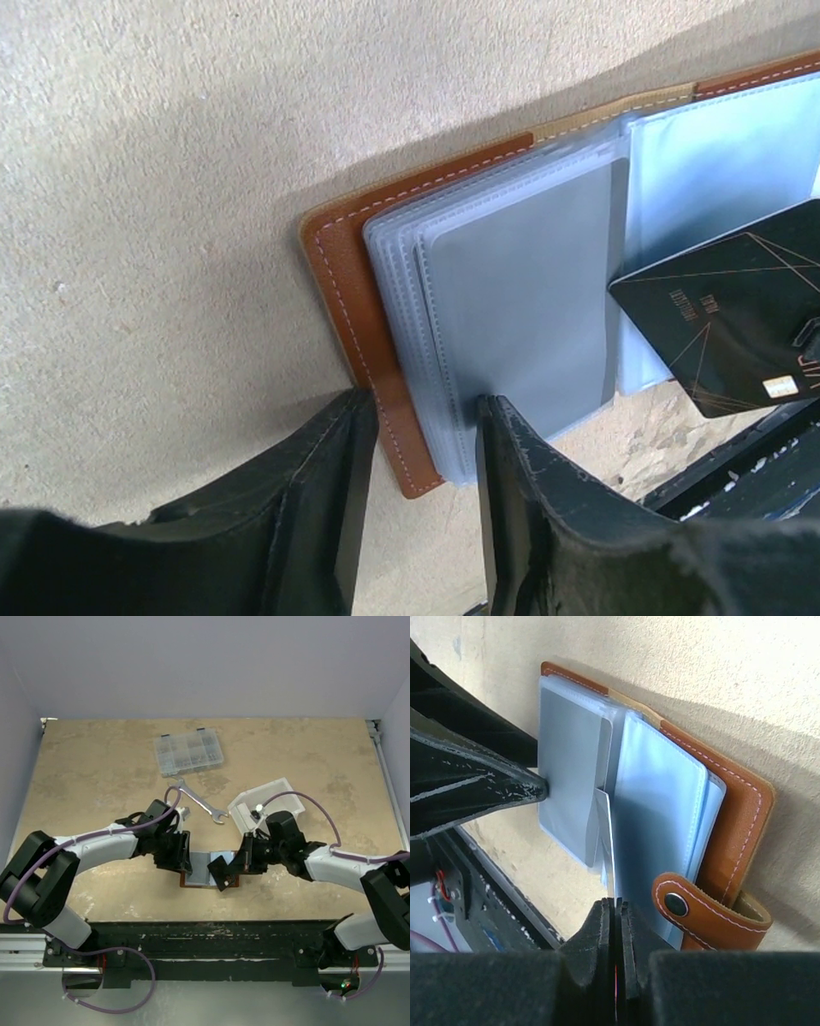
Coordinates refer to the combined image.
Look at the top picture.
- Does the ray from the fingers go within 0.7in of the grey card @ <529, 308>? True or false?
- false
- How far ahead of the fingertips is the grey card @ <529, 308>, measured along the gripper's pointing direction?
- 13mm
